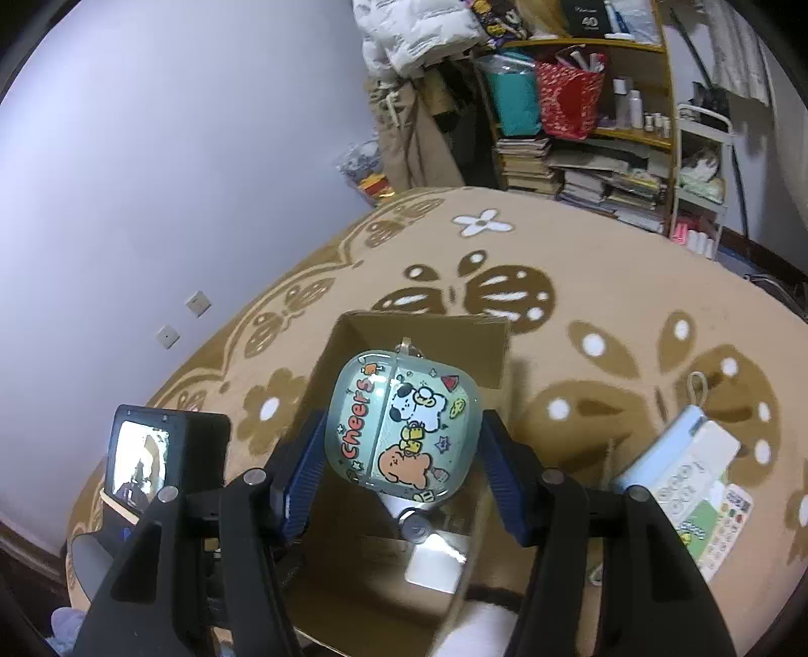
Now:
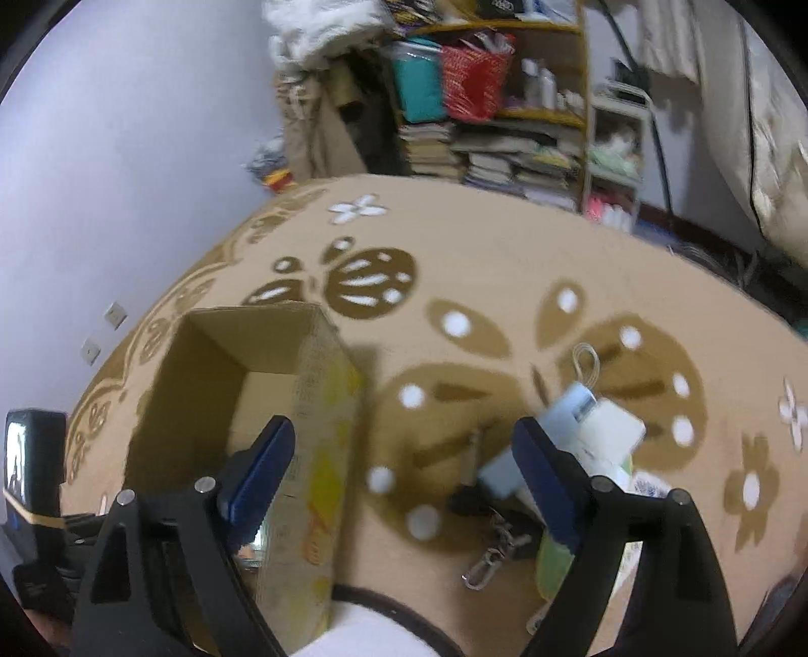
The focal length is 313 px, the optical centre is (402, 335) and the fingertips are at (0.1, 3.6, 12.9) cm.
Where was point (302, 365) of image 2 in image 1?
[503, 379]
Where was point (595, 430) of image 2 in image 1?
[704, 447]
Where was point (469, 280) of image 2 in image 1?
[600, 304]
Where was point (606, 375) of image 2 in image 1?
[711, 400]
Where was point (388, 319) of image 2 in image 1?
[531, 335]
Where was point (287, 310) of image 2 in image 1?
[470, 322]
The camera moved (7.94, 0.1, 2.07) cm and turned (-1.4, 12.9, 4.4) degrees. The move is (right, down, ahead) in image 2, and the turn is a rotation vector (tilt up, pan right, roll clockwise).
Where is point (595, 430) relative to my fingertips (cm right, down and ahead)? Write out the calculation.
Same point in image 1: (704, 447)
Lens distortion: too large to triangulate
Depth by eye: about 19.7 cm
Right of the camera: about 14.8 cm
Down from the camera: about 7.2 cm
Offset = (right, down, depth) - fingertips = (14.8, 7.2, 19.7) - (0.1, 3.6, 12.9) = (14.7, 3.6, 6.8) cm
Between the fingers? no
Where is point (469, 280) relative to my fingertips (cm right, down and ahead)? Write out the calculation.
Same point in image 1: (600, 304)
Lens distortion: too large to triangulate
Depth by eye: about 32.8 cm
Right of the camera: about 7.3 cm
Down from the camera: about -5.9 cm
Offset = (right, down, depth) - fingertips = (7.3, -5.9, 32.8) - (0.1, 3.6, 12.9) = (7.2, -9.5, 19.9) cm
Between the fingers? no
